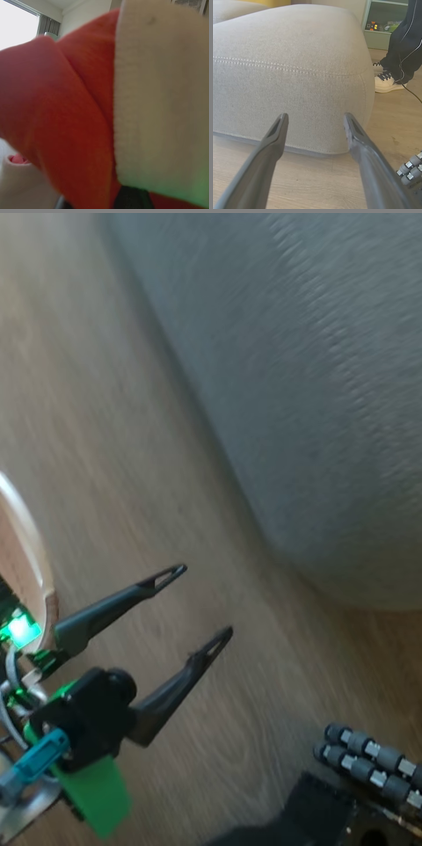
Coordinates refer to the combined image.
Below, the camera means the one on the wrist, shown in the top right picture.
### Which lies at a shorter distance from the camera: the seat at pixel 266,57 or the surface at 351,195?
The seat at pixel 266,57

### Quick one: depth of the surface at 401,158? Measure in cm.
53.4 centimetres

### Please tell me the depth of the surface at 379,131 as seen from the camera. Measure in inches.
25.0 inches

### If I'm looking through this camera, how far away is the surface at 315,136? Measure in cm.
35.7 centimetres

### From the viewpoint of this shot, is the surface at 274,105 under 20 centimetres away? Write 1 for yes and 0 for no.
0

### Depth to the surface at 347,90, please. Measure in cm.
28.9 centimetres

